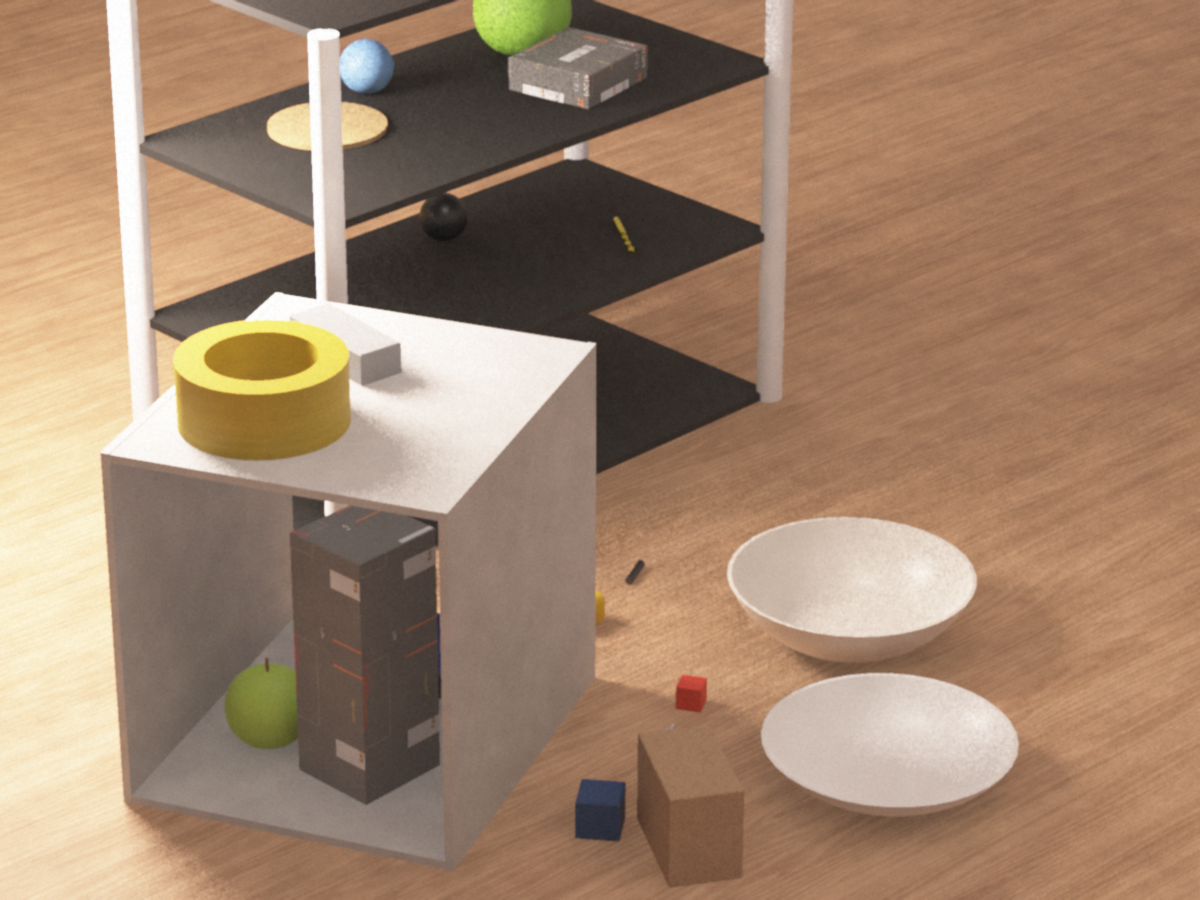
Of the box near <366, 650> and pixel <215, 241>, which has the smaller depth? box near <366, 650>
depth from camera for the ball near <366, 66>
(in m) Just the number. 2.8
So how far away from us is the coaster near <355, 126> in this picture in m? Just the number. 2.7
Work out how far the ball near <366, 66> is from the box near <366, 650>. (in m) Just the number. 0.6
